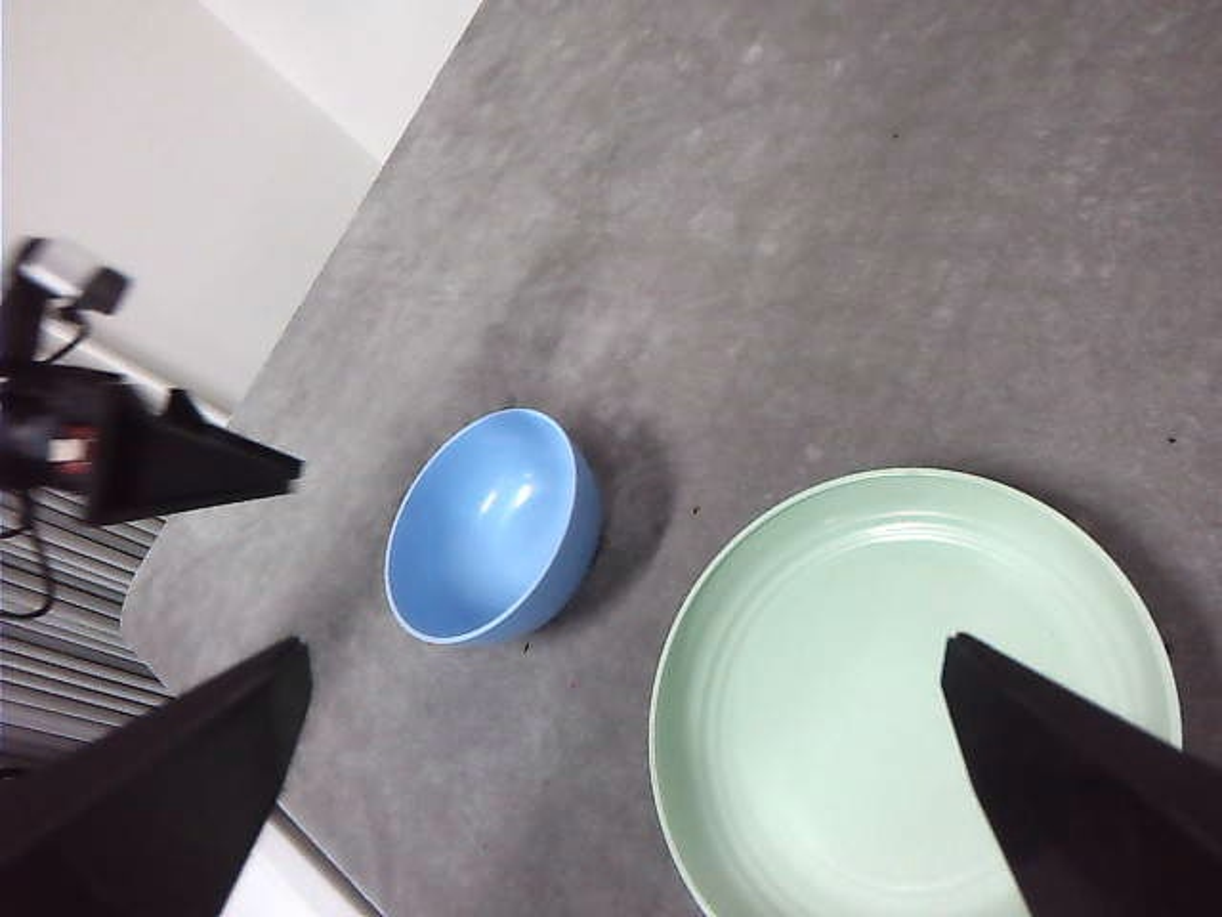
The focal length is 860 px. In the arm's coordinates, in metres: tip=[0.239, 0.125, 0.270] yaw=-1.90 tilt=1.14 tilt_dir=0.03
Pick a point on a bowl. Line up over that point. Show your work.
Bowl: at (489, 528)
Spot straight below the gripper: (1069, 916)
Offset right in the picture ≈ -0.256 m
Offset up in the picture ≈ 0.224 m
Picture right, in the arm's axes = (cos(yaw), sin(yaw)) = (cos(-1.90), sin(-1.90)) = (-0.323, -0.946)
Picture up, in the arm's axes = (-sin(yaw), cos(yaw)) = (0.946, -0.323)
Move = offset right * picture right + offset up * picture up = -0.256 * (-0.323, -0.946) + 0.224 * (0.946, -0.323) = (0.295, 0.170) m
Goal = tip + move = (0.239, 0.125) + (0.295, 0.170) = (0.534, 0.295) m
Distance to move = sqrt(0.295^2 + 0.170^2) = 0.340 m
Lined up to begin with (within 0.02 m)? 0.340 >= 0.02, so no
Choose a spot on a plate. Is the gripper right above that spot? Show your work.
Plate: at (913, 698)
Spot straight below the gripper: (1069, 916)
Offset right in the picture ≈ -0.033 m
Offset up in the picture ≈ 0.079 m
Picture right, in the arm's axes = (cos(yaw), sin(yaw)) = (cos(-1.90), sin(-1.90)) = (-0.323, -0.946)
Picture up, in the arm's axes = (-sin(yaw), cos(yaw)) = (0.946, -0.323)
Move = offset right * picture right + offset up * picture up = -0.033 * (-0.323, -0.946) + 0.079 * (0.946, -0.323) = (0.085, 0.006) m
Goal = tip + move = (0.239, 0.125) + (0.085, 0.006) = (0.324, 0.131) m
Distance to move = sqrt(0.085^2 + 0.006^2) = 0.085 m
Lined up (within 0.02 m)? 0.085 >= 0.02, so no
